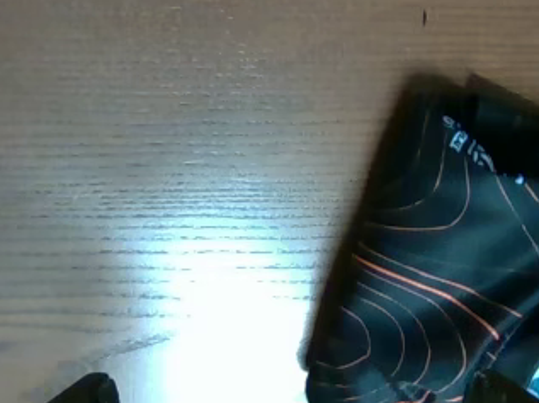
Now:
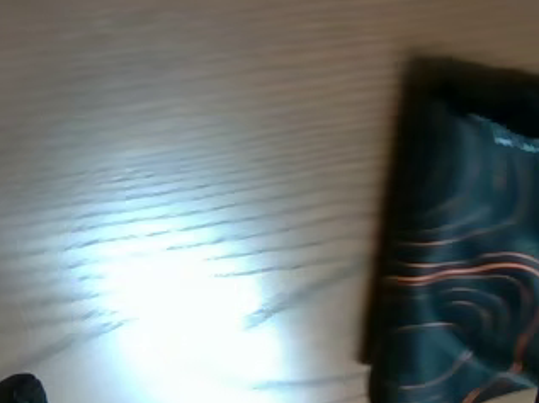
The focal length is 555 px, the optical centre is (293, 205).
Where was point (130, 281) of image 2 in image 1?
[230, 290]
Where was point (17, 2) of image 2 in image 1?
[187, 45]
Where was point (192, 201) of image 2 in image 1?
[296, 228]
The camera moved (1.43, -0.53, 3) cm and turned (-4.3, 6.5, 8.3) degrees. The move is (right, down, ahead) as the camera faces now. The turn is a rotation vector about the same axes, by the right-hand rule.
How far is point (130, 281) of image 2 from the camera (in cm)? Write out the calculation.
In image 1: (230, 290)
Lens distortion: small
Corrected for the turn = (230, 290) rotated by (4.3, -6.5, -8.3) degrees = (176, 262)
Disparity in x = 176 − 130 = 46 px
Pixels from centre = 176 − 293 = -117 px
Depth = (focal length × move right − pixels from centre × move ahead) ÷ disparity = (555 × 1.43 − (-117) × 3) ÷ 46 = (793.65 − (-351)) ÷ 46 = 1144.65 ÷ 46 = 24.9 cm
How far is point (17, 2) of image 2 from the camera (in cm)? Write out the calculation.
In image 1: (187, 45)
Lens distortion: small
Corrected for the turn = (187, 45) rotated by (4.3, -6.5, -8.3) degrees = (90, 16)
Disparity in x = 90 − 17 = 73 px
Pixels from centre = 90 − 293 = -203 px
Depth = (focal length × move right − pixels from centre × move ahead) ÷ disparity = (555 × 1.43 − (-203) × 3) ÷ 73 = (793.65 − (-609)) ÷ 73 = 1402.65 ÷ 73 = 19.2 cm
